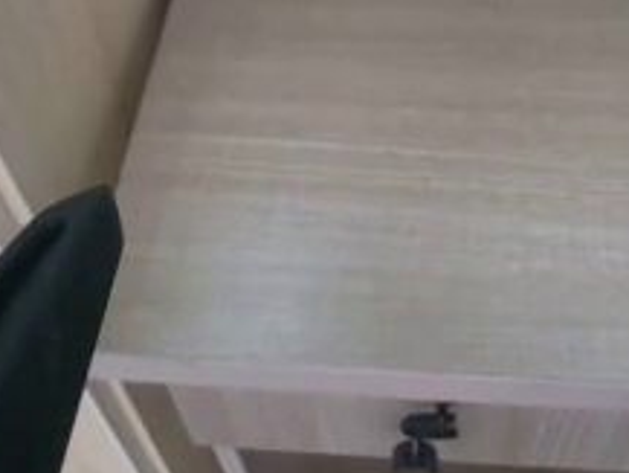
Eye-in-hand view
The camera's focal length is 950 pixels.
What's the camera's distance to the spot at (479, 68)? A rough figure will do. Answer in a sentence.
In camera coordinates, the spot at (479, 68) has a depth of 0.54 metres.
Would you say the spot at (152, 192) is behind the spot at (627, 396), depth-wise, from the camera's view? Reply YES or NO.
YES
what's the real distance the spot at (479, 68) to the spot at (627, 396)
A rough figure will do. Answer in a sentence.
The segment joining the spot at (479, 68) and the spot at (627, 396) has a length of 0.21 metres.
What distance is there between the spot at (152, 192) and the spot at (56, 358)? A rough figure will do. Answer in a sentence.
Between the spot at (152, 192) and the spot at (56, 358), the distance is 0.40 metres.
Estimate how far from the lens the spot at (500, 288) is. A rough figure will do. Answer in a sentence.
The distance from the camera to the spot at (500, 288) is 0.46 metres.
Which sits in front relative to the camera, the spot at (56, 358) or the spot at (172, 166)? Answer in a sentence.
Between the spot at (56, 358) and the spot at (172, 166), the one closer to the camera is the spot at (56, 358).
How far from the camera would you say the spot at (343, 97) is? A rough figure will do. Answer in a sentence.
The camera is separated from the spot at (343, 97) by 0.53 metres.
